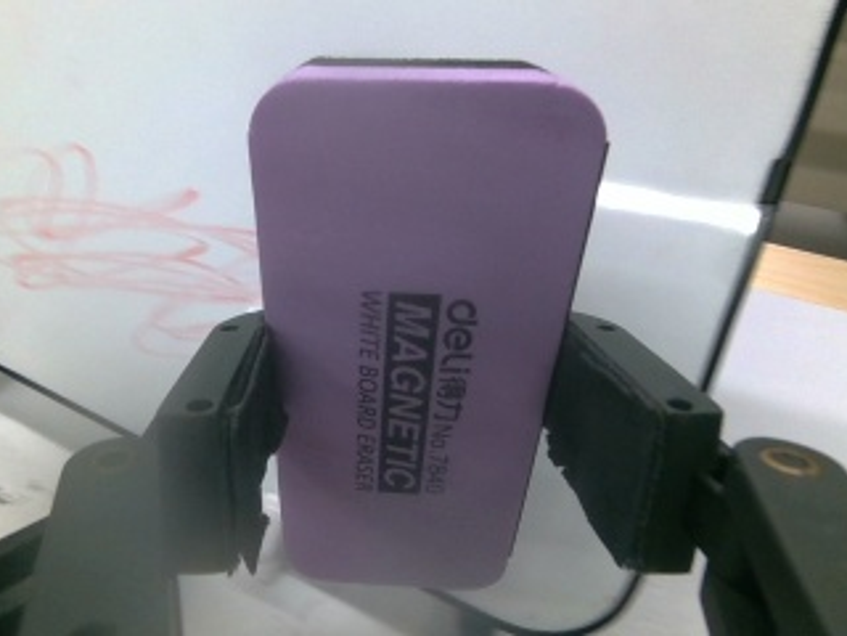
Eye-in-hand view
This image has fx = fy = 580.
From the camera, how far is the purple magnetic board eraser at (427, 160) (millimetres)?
Roughly 79 mm from the viewpoint.
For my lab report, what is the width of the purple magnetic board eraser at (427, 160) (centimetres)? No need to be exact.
About 4 cm.
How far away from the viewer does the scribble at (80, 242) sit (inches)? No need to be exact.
9 in, roughly.
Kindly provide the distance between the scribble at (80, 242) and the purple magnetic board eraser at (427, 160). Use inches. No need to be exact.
Approximately 8 in.
